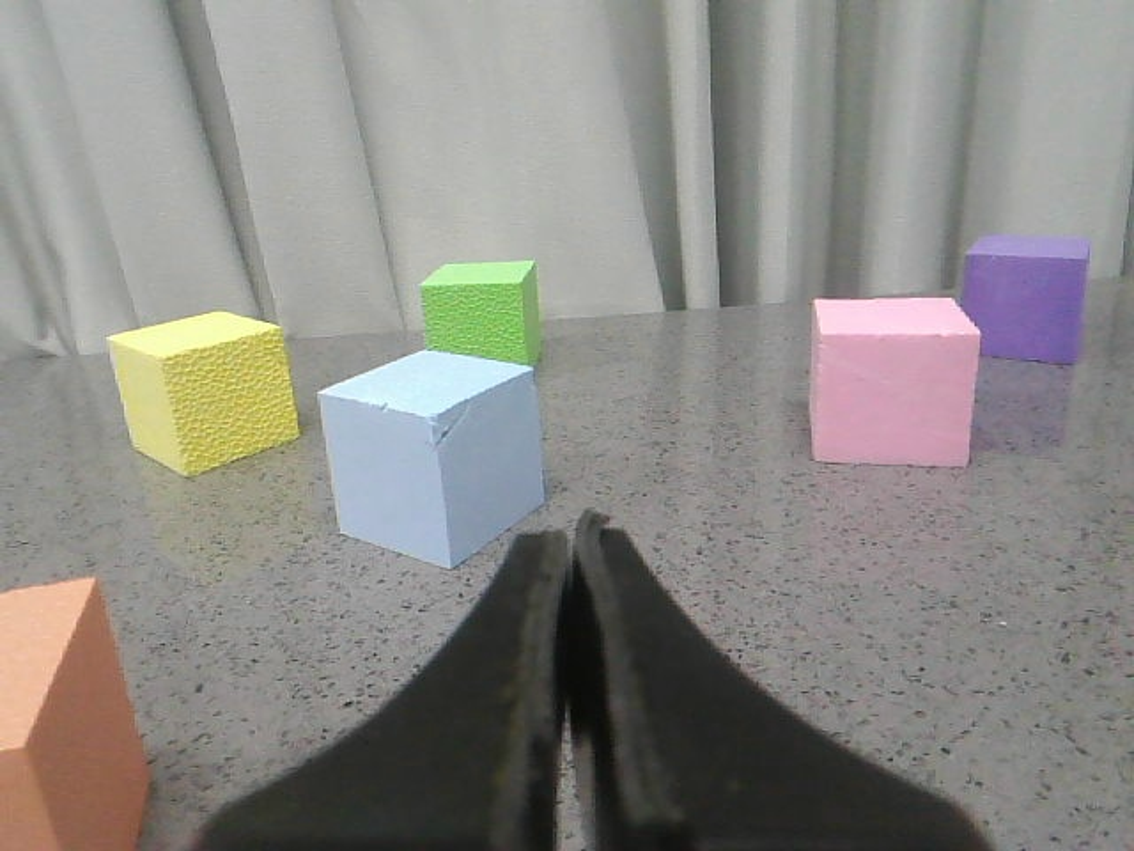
**To shrink the gap between the lilac cube @ <1025, 282> and the green cube @ <479, 305>, which way in the picture should the lilac cube @ <1025, 282> be slid, left or right?
1. left 2. right**
1. left

**Zoomed in at the bottom of this image and scrolling up, which of the lilac cube @ <1025, 282> or the orange cube @ <73, 761> comes into view first?
1. the lilac cube 2. the orange cube**
2. the orange cube

**To wedge a folded napkin into the gap between the yellow cube @ <202, 380> and the lilac cube @ <1025, 282>, which side of the lilac cube @ <1025, 282> should it go against, from the camera's view: right or left?
1. right 2. left**
2. left

**If you stood beside the camera facing the same way as the lens, which side is the yellow cube @ <202, 380> on, left or right?
1. right 2. left**
2. left

**Switching this landscape shot to portrait by rotating it 90 degrees to the right, is the pink cube @ <892, 359> below or above the green cube @ <479, 305>?
1. below 2. above**
1. below

